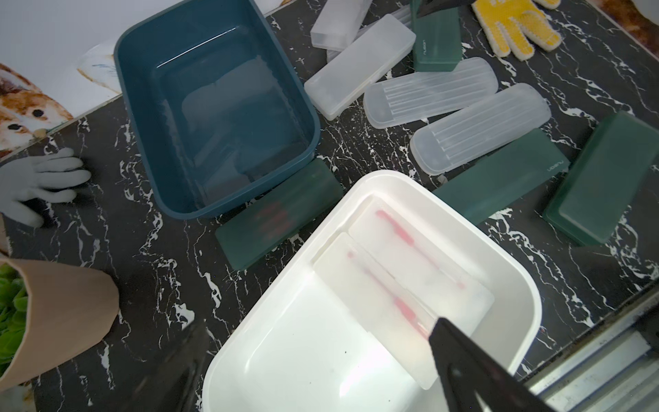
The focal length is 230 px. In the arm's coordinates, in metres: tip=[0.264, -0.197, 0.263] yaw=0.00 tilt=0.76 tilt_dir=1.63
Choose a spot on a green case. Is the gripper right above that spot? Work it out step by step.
Green case: at (516, 169)
Going straight down, the gripper lands at: (331, 292)
Error right in the picture: about 0.273 m
Error up in the picture: about 0.159 m
Picture right, in the arm's axes = (cos(yaw), sin(yaw)) = (cos(0.00), sin(0.00)) = (1.000, 0.000)
Picture up, in the arm's axes = (-sin(yaw), cos(yaw)) = (0.000, 1.000)
Move = error right * picture right + error up * picture up = 0.273 * (1.000, 0.000) + 0.159 * (0.000, 1.000) = (0.273, 0.159) m
New position = tip + move = (0.264, -0.197) + (0.273, 0.159) = (0.537, -0.038) m
Length of the move = sqrt(0.273^2 + 0.159^2) = 0.316 m
Lined up (within 0.02 m)? 0.316 >= 0.02, so no
